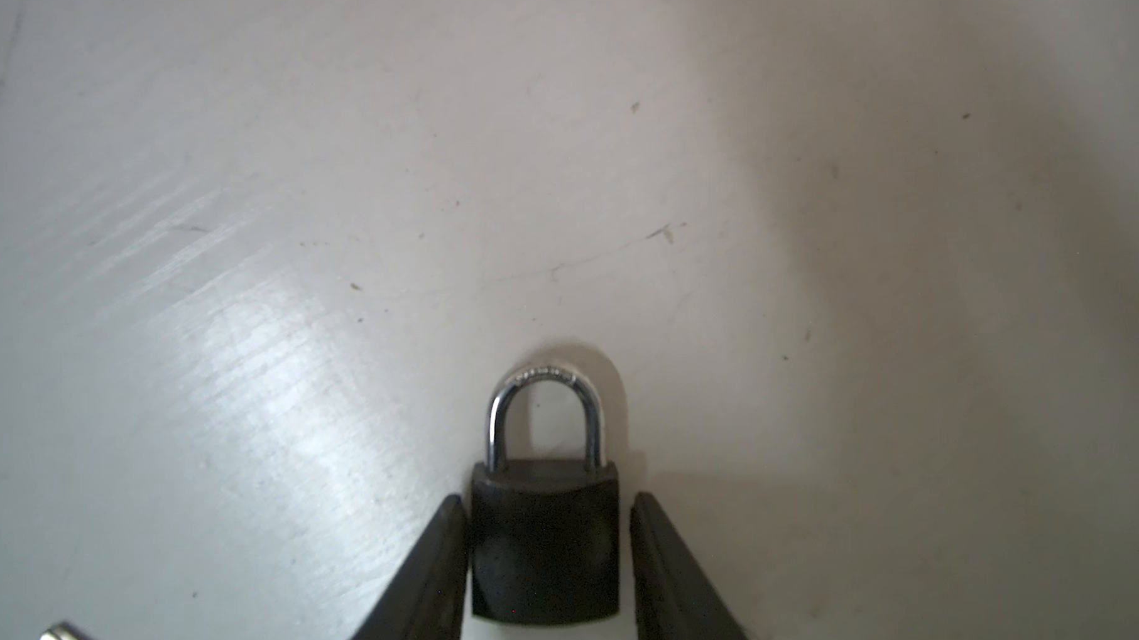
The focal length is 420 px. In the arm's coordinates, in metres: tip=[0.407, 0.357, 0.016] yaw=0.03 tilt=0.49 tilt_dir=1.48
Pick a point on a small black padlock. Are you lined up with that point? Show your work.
Small black padlock: at (546, 537)
Spot straight below the gripper: (546, 518)
Offset right in the image ≈ 0.000 m
Offset up in the image ≈ -0.001 m
Image right, in the arm's axes = (cos(yaw), sin(yaw)) = (cos(0.03), sin(0.03)) = (1.000, 0.030)
Image up, in the arm's axes = (-sin(yaw), cos(yaw)) = (-0.030, 1.000)
Move = offset right × image right + offset up × image up = 0.000 × (1.000, 0.030) + (-0.001) × (-0.030, 1.000) = (0.000, -0.001) m
New position = tip + move = (0.407, 0.357) + (0.000, -0.001) = (0.407, 0.356) m
Length of the move = √(0.000² + (-0.001)²) = 0.001 m
Lined up (within 0.02 m)? 0.001 < 0.02, so yes
